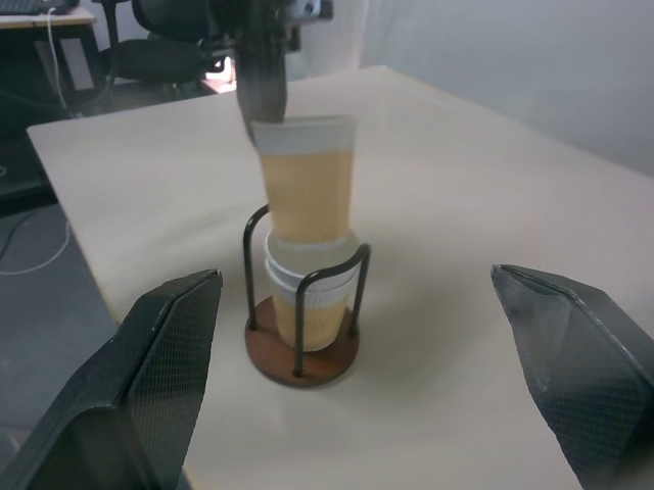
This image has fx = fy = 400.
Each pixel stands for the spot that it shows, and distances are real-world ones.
**what is distance between the spot at pixel [596, 426] and the spot at pixel [269, 348]
Roughly is fine. Don't use digits.**
twenty-nine centimetres

**The spot at pixel [596, 426] or the spot at pixel [94, 241], which one's closer?**
the spot at pixel [596, 426]

**Can you measure the spot at pixel [344, 361] to the spot at pixel [628, 459]? Roughly is fine. Don't use digits.**
twenty-eight centimetres

**Quick one: how much further out is the spot at pixel [269, 348] than the spot at pixel [628, 459]? Roughly is fine. Don't use digits.**
twenty-eight centimetres

**Depth of the spot at pixel [580, 436] from the viewer? Roughly is fine. Don't use digits.**
seven centimetres

**Can you tell how far the spot at pixel [616, 419] is from the camera? Roughly is fine. Don't use digits.**
six centimetres

